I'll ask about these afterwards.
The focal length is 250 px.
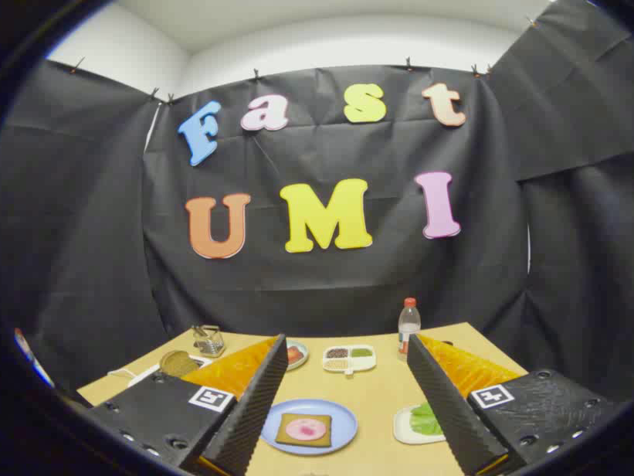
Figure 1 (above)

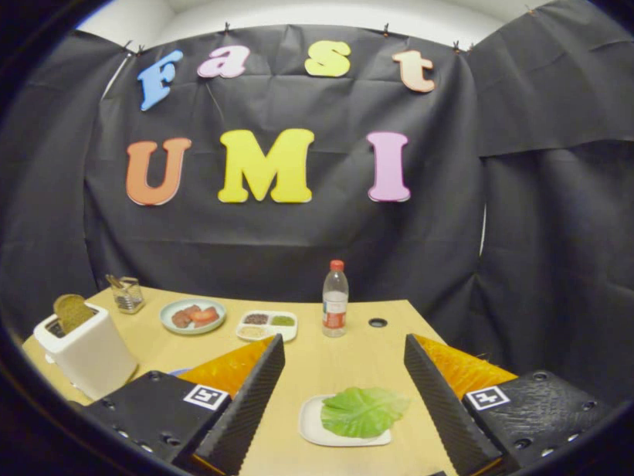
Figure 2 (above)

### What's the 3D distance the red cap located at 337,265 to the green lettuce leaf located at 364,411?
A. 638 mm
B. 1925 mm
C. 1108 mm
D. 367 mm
D

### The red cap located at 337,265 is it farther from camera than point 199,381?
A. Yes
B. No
A

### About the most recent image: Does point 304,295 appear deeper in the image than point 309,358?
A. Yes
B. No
A

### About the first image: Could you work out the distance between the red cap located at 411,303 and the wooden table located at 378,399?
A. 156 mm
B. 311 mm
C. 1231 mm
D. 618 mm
B

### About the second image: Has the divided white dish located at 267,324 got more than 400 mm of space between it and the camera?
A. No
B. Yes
B

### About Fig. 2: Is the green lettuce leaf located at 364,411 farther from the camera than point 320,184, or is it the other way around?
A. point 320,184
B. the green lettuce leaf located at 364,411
A

